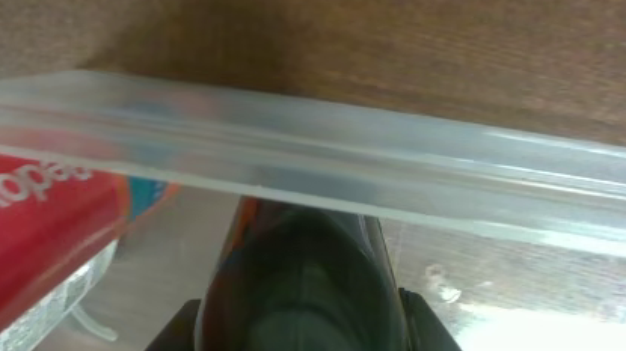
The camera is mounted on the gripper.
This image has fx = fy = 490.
1. Distance of the spot at [430, 146] from the lens, in centimetres? Digits only.
16.0
2. Range to the spot at [555, 115], in centimetres? Digits only.
15.9
3. distance camera the spot at [311, 314]
Report lengths in centimetres. Digits only.
7.1
4. Identify the one closer to the camera: the spot at [356, 273] or the spot at [6, 12].
spot at [356, 273]
5. what depth is the spot at [279, 57] at
Report lengths in centimetres. Digits only.
15.8
